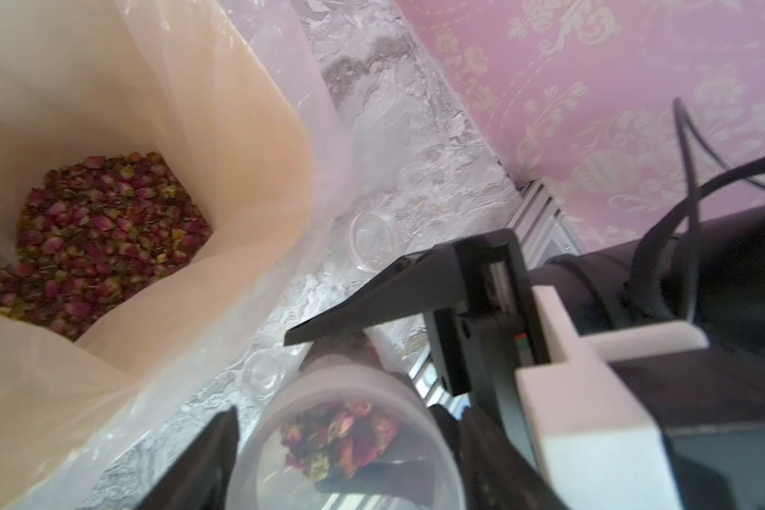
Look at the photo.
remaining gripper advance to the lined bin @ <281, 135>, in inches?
5.0 in

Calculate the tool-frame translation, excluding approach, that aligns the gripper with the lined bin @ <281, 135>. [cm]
left by 3.7 cm and up by 4.4 cm

